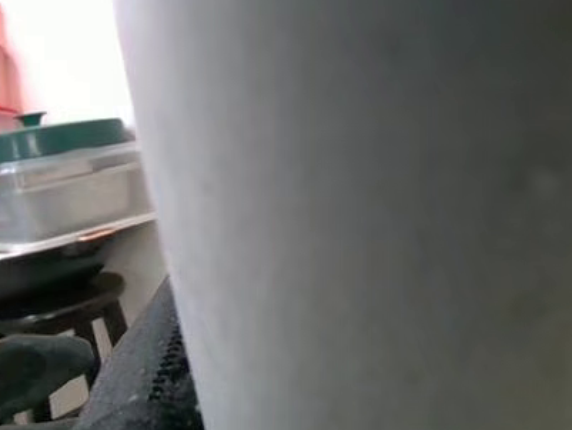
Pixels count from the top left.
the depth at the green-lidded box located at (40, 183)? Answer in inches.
33.0 in
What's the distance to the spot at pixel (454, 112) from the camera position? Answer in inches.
1.7 in
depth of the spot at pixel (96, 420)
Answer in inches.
2.7 in
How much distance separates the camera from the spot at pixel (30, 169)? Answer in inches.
31.7 in
